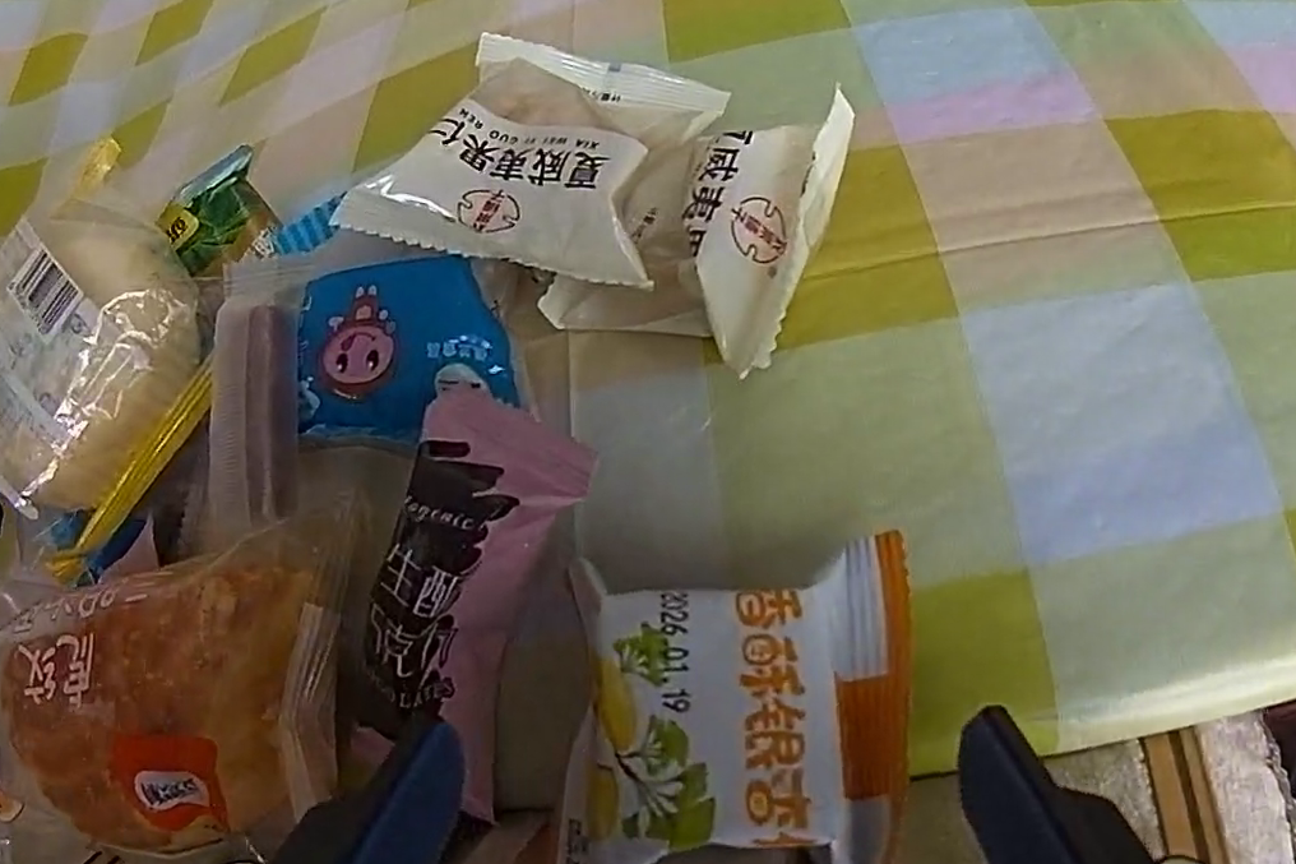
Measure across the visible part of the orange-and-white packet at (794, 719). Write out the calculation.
True span ≈ 5.0 cm
Edges: (585, 725), (909, 716)
Span in the image = √((909 − 585)² + (725 − 716)²) = 324 px
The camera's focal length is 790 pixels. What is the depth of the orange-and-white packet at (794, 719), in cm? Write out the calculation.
Distance = focal length × true span / span in the image = 790 × 5.0 / 324 = 12.2 cm
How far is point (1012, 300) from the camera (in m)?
0.16
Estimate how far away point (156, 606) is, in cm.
11.6
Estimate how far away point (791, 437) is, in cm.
15.8
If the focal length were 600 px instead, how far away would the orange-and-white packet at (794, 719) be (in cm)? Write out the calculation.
Distance = focal length × true span / span in the image = 600 × 5.0 / 324 = 9.3 cm
